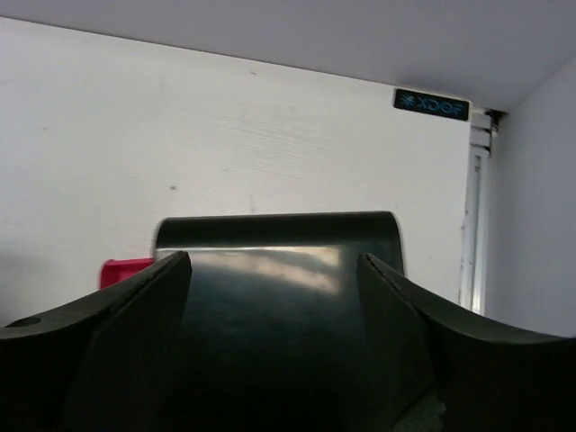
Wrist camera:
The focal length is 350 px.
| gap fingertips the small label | 17 inches. |
